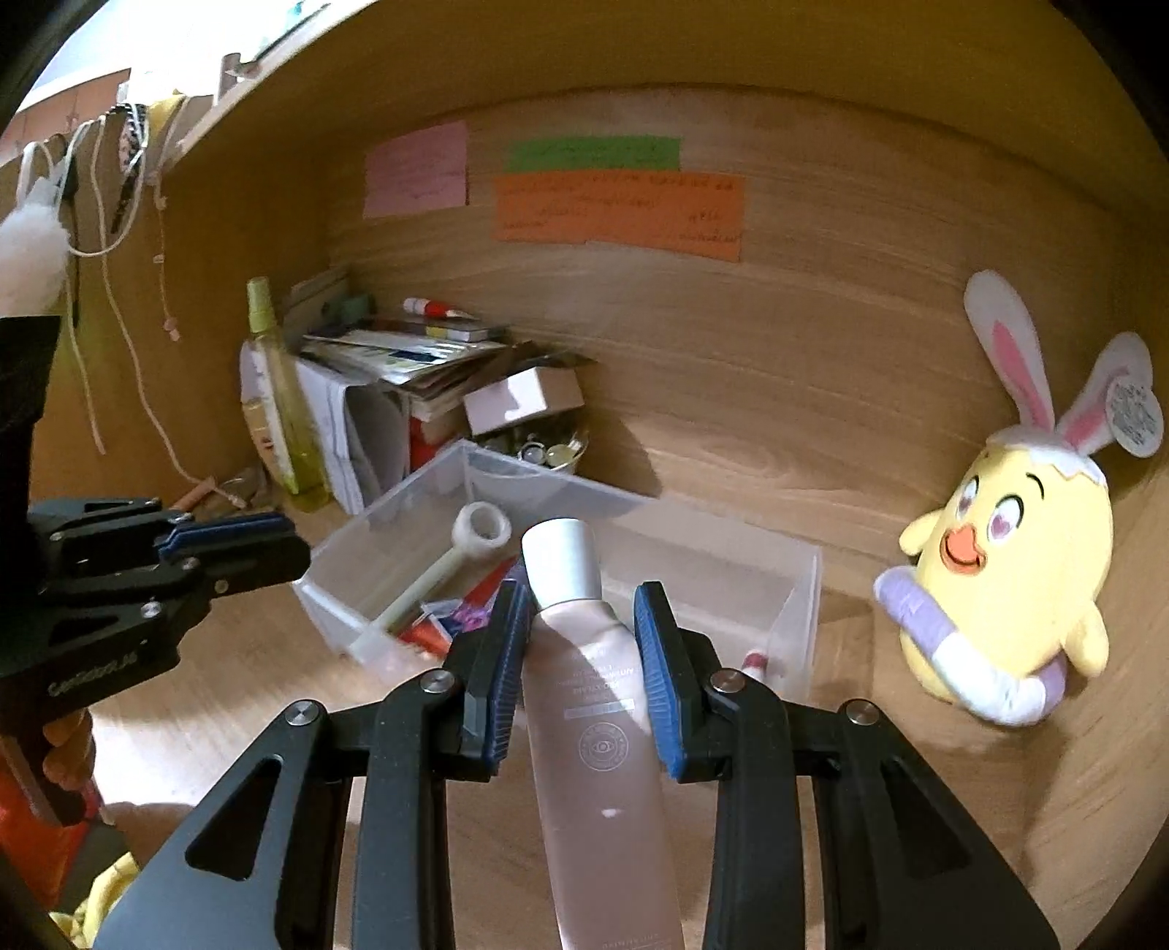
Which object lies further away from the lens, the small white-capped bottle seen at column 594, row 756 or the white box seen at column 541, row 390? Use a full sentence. When the small white-capped bottle seen at column 594, row 756 and the white box seen at column 541, row 390 are compared by camera distance, the farther is the white box.
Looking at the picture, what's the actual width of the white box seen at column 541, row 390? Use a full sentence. The white box seen at column 541, row 390 measures 1.4 in across.
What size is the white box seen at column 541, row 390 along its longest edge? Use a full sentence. At full length, the white box seen at column 541, row 390 measures close to 3.8 in.
